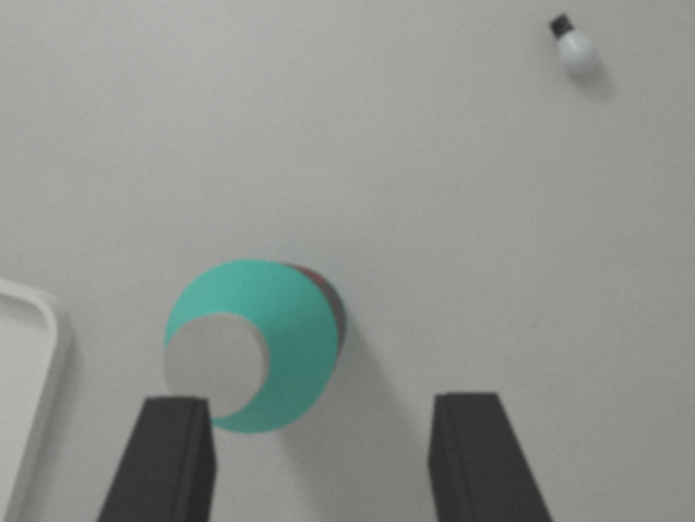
How far away does pixel <103, 119> sit from the point where this was shot (metres)? No need to be exact. Answer: 0.39
Checking: how far is the bulb at pixel <573, 46> from my camera right now (metres)? No need to be exact. Answer: 0.36
distance from camera to the bottle at pixel <239, 349> (metres)? No need to be exact. Answer: 0.19
